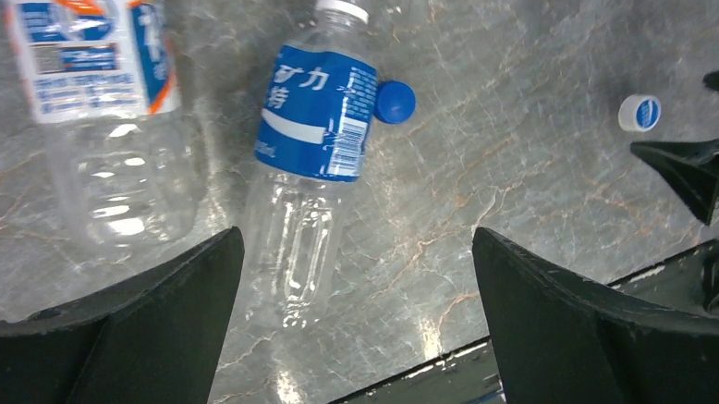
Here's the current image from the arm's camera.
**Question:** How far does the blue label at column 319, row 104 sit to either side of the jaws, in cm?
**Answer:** 2.0 cm to the left.

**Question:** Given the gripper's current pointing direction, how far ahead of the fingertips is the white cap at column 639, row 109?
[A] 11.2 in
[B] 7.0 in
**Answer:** [B] 7.0 in

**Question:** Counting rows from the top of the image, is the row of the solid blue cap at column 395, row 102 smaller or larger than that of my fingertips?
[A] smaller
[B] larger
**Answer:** [A] smaller

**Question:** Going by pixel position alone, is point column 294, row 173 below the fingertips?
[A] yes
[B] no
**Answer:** [B] no

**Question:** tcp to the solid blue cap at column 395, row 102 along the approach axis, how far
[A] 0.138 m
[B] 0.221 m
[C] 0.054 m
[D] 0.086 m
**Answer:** [A] 0.138 m

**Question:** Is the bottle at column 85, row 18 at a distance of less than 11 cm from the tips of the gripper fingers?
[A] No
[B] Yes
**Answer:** [A] No

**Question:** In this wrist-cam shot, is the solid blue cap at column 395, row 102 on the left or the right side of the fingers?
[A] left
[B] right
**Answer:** [B] right

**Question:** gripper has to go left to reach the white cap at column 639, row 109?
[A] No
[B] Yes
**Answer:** [A] No

